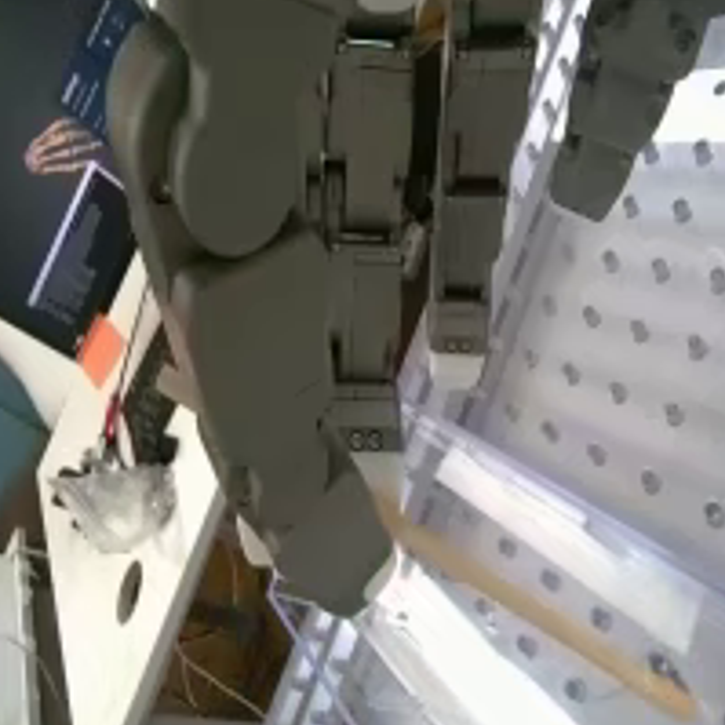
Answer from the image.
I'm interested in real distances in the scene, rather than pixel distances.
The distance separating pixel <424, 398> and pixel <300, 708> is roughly 16.5 centimeters.
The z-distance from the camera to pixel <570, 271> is 27.6 centimeters.
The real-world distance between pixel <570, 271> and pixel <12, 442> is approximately 241.7 centimeters.
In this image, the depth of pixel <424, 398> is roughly 32.3 centimeters.
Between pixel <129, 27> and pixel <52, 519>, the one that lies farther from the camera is pixel <52, 519>.
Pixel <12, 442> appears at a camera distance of 207.6 centimeters.
